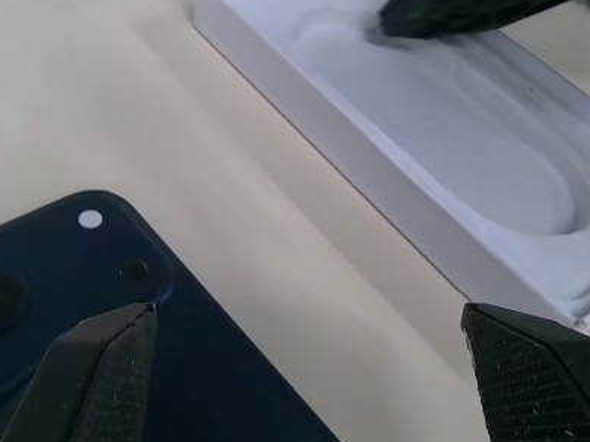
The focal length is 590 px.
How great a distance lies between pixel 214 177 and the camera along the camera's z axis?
7.46 inches

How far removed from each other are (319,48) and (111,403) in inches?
7.58

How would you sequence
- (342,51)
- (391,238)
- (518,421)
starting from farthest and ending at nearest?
(342,51) > (391,238) > (518,421)

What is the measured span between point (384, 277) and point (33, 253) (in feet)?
0.32

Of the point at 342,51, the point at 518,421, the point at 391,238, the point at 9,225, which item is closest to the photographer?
the point at 518,421

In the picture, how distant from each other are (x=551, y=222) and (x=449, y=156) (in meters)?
0.04

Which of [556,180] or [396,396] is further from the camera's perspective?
[556,180]

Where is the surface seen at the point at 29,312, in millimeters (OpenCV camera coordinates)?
(-63, 21, 134)

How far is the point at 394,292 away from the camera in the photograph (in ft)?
0.57

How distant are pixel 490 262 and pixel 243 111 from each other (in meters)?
0.10

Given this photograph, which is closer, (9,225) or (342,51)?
(9,225)

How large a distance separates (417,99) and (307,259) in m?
0.09

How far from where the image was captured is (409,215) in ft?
0.61

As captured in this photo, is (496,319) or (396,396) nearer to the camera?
(496,319)

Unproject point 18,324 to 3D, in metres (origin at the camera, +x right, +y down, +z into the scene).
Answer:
(-0.064, 0.024, 0.132)

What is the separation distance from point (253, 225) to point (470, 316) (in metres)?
0.09

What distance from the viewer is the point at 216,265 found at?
0.547 feet

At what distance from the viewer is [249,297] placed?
0.16 m

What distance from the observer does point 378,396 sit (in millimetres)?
148

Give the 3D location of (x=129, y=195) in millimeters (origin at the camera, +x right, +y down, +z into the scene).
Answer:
(-50, -8, 177)

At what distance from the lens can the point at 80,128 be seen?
0.627ft

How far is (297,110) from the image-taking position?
21.1 centimetres

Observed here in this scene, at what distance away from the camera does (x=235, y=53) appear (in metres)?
0.23
